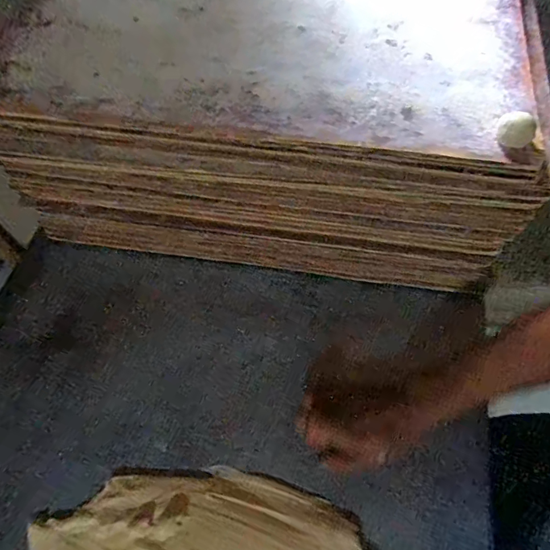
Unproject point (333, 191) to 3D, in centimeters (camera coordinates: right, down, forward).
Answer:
(6.2, -8.7, 44.6)

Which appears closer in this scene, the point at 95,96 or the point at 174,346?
the point at 95,96

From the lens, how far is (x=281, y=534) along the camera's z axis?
40.8 cm

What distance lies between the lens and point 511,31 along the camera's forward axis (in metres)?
0.463

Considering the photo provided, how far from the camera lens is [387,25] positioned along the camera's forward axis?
1.569 feet

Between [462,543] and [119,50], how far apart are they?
0.621 metres

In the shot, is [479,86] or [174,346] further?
[174,346]

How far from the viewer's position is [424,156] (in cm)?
38.2

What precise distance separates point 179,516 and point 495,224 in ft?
1.425

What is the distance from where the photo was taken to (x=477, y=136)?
0.388 metres

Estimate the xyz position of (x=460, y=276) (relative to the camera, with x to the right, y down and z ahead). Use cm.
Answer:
(23.0, 0.2, 52.0)

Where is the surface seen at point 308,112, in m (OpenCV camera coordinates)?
(0.033, -0.157, 0.411)

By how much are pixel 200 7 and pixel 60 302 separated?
1.359ft

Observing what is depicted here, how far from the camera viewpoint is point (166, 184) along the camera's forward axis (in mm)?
492

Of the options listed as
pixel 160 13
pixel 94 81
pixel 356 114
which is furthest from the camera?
pixel 160 13

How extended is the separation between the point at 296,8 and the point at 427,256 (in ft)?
1.112

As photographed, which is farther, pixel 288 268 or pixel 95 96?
pixel 288 268

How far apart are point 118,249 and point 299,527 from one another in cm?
40.8

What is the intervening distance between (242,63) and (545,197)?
1.099ft

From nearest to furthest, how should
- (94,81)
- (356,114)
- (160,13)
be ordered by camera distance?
(356,114)
(94,81)
(160,13)

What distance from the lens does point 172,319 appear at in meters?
0.564

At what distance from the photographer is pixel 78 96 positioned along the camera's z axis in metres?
0.450

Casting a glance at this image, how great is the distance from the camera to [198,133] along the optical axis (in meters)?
0.419
